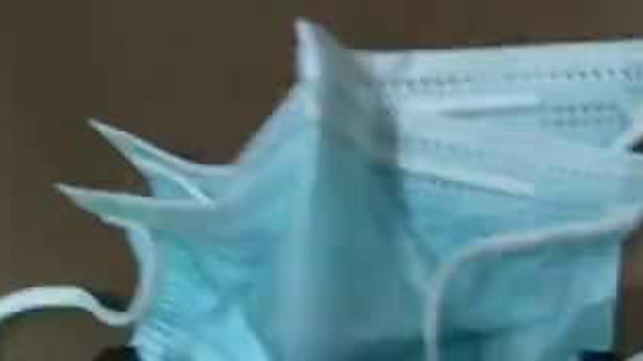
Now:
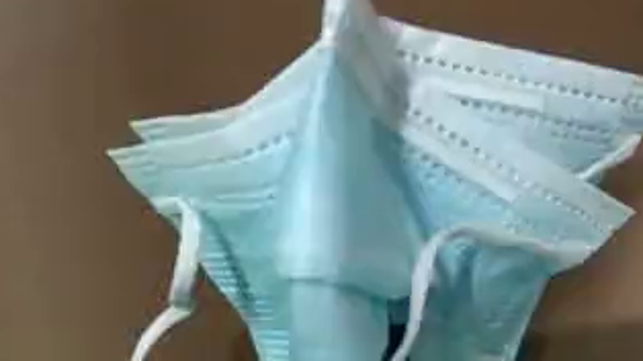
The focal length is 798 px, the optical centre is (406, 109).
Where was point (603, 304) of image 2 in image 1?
out of view
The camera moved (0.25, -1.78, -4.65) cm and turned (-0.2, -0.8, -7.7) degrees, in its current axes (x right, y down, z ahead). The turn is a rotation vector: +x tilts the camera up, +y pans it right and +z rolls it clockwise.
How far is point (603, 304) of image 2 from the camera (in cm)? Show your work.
In image 1: out of view, so can't triangulate
Depth by eye: about 21.6 cm
